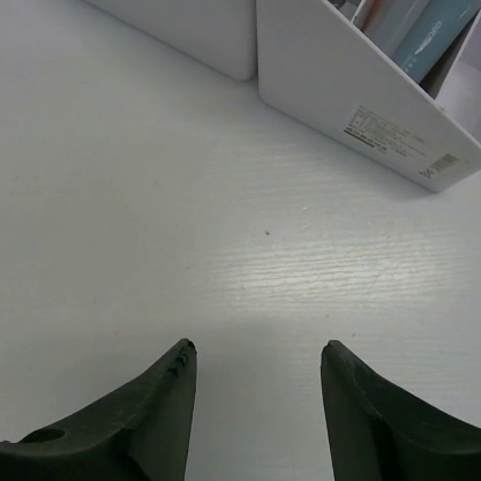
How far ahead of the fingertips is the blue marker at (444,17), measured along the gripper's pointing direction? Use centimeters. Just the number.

15.3

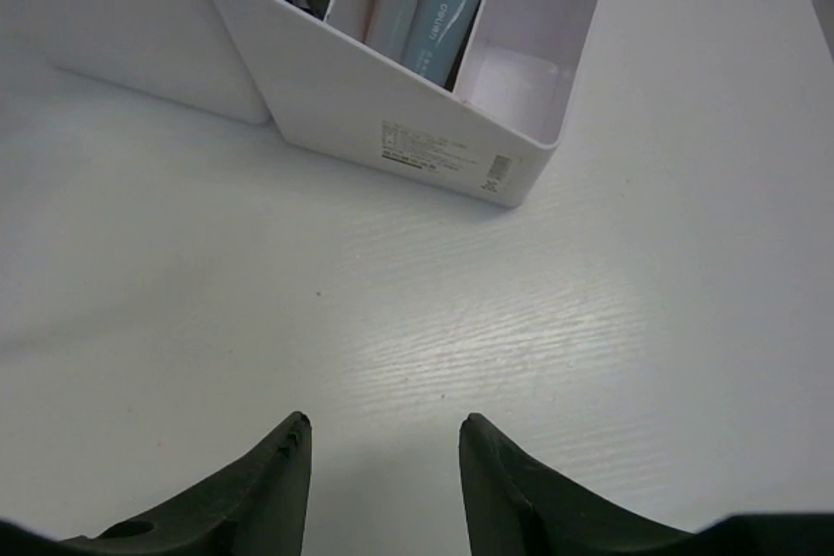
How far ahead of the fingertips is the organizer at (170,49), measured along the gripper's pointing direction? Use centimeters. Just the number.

18.9

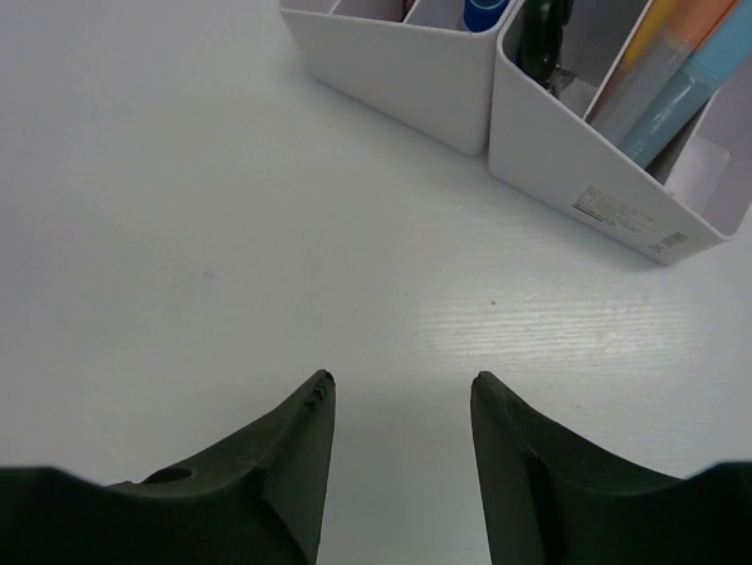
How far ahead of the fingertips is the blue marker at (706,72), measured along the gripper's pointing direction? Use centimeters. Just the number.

15.3

